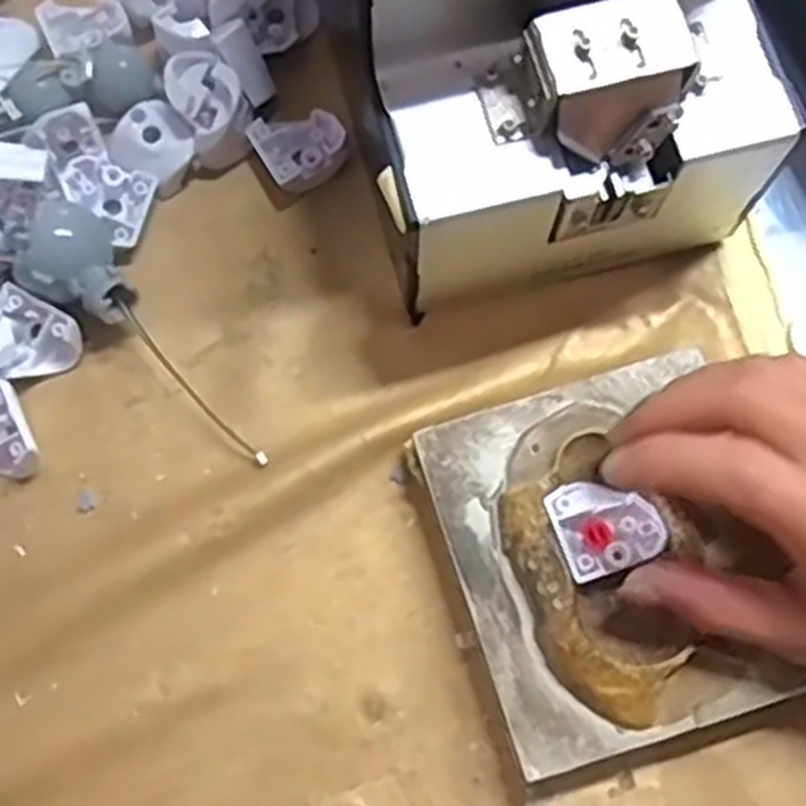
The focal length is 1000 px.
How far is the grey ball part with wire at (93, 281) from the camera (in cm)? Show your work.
Opposite edges: (9, 262), (268, 459)
Actual span ~ 11.6 cm
Span in the image = sqrt((268 - 9)**2 + (459 - 262)**2) = 325 px
Distance = focal length * actual span / span in the image = 1000 * 11.6 / 325 = 35.7 cm
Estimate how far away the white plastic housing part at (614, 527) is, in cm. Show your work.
Opposite edges: (558, 546), (658, 508)
Actual span ~ 3.4 cm
Span in the image = sqrt((658 - 558)**2 + (546 - 508)**2) = 107 px
Distance = focal length * actual span / span in the image = 1000 * 3.4 / 107 = 31.8 cm
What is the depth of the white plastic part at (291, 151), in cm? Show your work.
Opposite edges: (247, 137), (348, 138)
Actual span ~ 3.9 cm
Span in the image = sqrt((348 - 247)**2 + (138 - 137)**2) = 101 px
Distance = focal length * actual span / span in the image = 1000 * 3.9 / 101 = 38.6 cm
